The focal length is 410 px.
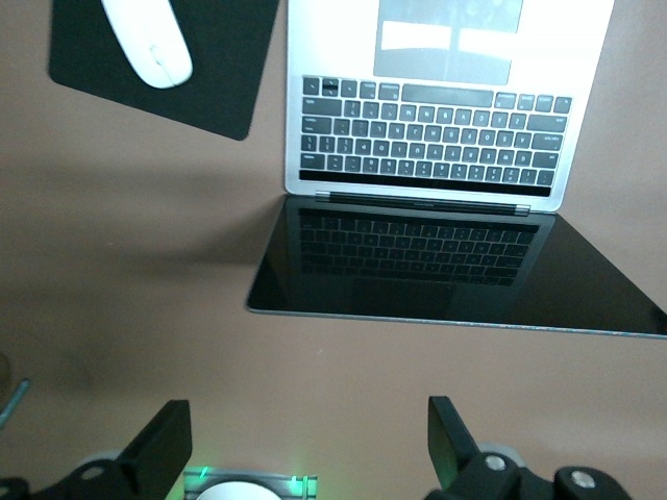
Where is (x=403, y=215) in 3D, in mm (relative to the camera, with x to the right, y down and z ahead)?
(69, -41, 419)

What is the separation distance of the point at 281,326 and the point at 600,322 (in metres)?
0.339

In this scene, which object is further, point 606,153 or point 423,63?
point 606,153

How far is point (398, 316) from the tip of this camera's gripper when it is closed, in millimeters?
124

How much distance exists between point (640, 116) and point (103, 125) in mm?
558

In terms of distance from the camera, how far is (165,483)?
12.8cm

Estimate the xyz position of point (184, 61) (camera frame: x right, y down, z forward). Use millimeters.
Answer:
(-146, -185, 385)

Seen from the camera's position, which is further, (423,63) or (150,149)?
(150,149)

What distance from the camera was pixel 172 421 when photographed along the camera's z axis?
134mm

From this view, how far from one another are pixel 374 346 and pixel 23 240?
0.435 m

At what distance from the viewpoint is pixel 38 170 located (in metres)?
0.437

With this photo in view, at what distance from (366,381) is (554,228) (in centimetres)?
29.1

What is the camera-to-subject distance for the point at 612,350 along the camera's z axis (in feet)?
1.668

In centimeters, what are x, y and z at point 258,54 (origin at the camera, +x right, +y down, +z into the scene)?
(-7.7, -19.7, 39.6)

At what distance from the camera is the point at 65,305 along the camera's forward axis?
0.493 m

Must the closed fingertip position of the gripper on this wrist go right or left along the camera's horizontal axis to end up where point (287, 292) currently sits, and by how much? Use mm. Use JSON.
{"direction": "left", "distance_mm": 25}

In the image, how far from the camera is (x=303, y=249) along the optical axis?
13.77 inches

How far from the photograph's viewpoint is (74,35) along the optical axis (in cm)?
39.2

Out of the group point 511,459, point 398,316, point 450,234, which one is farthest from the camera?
point 450,234

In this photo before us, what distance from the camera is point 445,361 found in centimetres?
51.6

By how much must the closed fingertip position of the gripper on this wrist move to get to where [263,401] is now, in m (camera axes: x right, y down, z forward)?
(-0.088, 0.135, 0.375)

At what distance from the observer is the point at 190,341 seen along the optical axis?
20.02 inches

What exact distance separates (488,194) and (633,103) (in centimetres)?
16.6

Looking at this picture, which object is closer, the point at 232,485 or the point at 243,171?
the point at 243,171

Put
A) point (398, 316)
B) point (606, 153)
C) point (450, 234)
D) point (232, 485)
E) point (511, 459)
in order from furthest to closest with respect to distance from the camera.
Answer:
point (232, 485), point (606, 153), point (450, 234), point (398, 316), point (511, 459)

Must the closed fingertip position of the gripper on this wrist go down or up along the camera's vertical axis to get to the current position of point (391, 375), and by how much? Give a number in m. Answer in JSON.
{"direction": "down", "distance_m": 0.095}

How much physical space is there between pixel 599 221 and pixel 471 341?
0.202 m
